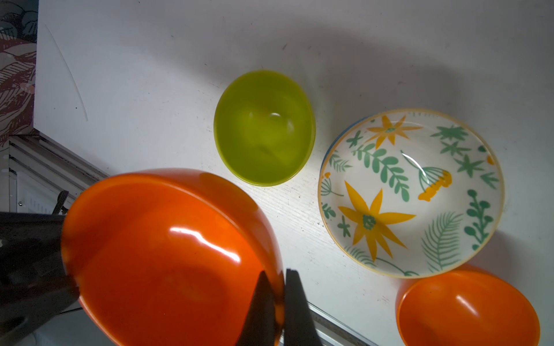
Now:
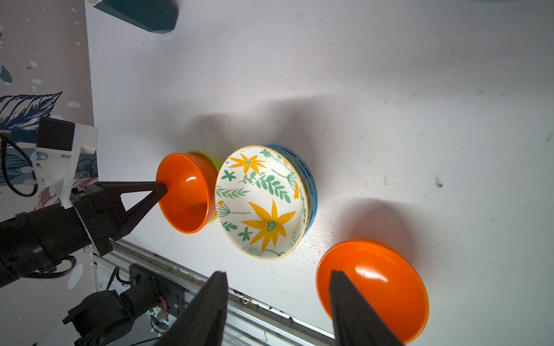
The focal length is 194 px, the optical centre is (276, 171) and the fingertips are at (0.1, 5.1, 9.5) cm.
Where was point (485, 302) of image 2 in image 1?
out of view
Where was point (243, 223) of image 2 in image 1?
[339, 210]
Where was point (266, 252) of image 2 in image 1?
[380, 262]
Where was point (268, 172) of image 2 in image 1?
[392, 152]
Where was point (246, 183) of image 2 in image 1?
[354, 155]
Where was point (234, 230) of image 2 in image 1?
[333, 218]
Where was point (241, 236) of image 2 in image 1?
[341, 229]
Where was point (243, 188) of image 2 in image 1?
[348, 161]
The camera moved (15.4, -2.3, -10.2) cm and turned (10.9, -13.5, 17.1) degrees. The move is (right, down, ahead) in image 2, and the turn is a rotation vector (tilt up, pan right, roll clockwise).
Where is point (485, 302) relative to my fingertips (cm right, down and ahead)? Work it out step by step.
In image 1: out of view, so can't triangulate
Estimated depth: about 21.2 cm
Right of the camera: about 22.8 cm
Down from the camera: about 13.4 cm
Offset = (right, down, depth) - fingertips = (22.8, 13.4, 21.2) - (0.1, 5.1, 9.5) = (22.7, 8.3, 11.7) cm
Between the fingers? no
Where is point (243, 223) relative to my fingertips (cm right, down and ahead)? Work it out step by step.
In image 1: (339, 210)
Lens distortion: small
Corrected for the turn = (339, 210) rotated by (-10.9, 13.5, -17.1) degrees = (416, 225)
Parallax in x = 416 - 243 = 173 px
Pixels from centre = 416 - 276 = 140 px
Depth = (focal length * move right - pixels from centre * move ahead) / parallax = (194 * 15.4 - 140 * (-10.2)) / 173 = (2987.6 - (-1428)) / 173 = 4415.6 / 173 = 25.5 cm
Right of the camera: about -4.4 cm
Down from the camera: about 6.4 cm
Offset = (right, down, depth) - fingertips = (-4.4, 6.4, 25.5) - (0.1, 5.1, 9.5) = (-4.5, 1.3, 16.0) cm
Between the fingers? no
